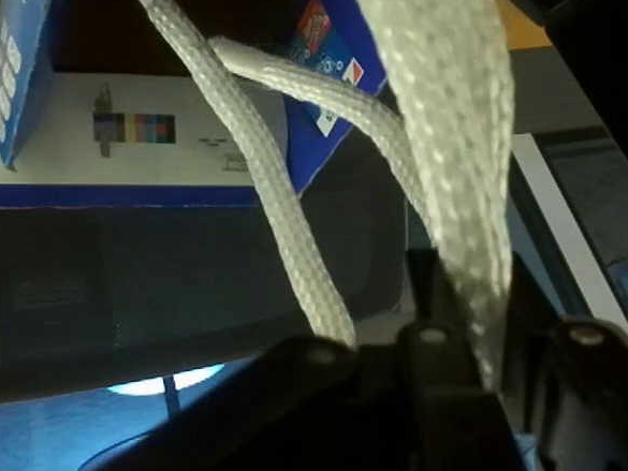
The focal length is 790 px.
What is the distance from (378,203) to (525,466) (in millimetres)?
641

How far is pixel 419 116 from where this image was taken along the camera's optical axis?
0.14 metres

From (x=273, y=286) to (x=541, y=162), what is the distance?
2350 mm

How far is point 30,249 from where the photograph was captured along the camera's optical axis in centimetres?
69.8

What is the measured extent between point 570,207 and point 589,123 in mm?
361

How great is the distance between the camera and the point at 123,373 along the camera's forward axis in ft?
2.32

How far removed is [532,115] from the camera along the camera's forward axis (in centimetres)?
274.6

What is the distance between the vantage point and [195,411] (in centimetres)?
10.9

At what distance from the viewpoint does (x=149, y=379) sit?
71.5 cm

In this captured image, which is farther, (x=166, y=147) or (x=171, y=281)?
(x=171, y=281)

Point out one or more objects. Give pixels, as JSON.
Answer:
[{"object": "thick white rope", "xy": [422, 10]}]

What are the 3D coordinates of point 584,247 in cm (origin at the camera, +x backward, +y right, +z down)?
(-269.3, 92.7, 3.9)

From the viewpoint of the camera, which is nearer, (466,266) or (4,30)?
(466,266)

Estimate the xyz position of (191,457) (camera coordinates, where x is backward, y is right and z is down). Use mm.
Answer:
(-99, -15, 27)

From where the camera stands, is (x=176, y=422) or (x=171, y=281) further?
(x=171, y=281)

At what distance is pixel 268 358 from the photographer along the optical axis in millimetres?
121

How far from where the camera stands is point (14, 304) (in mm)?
684

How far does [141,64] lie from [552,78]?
238.2 cm
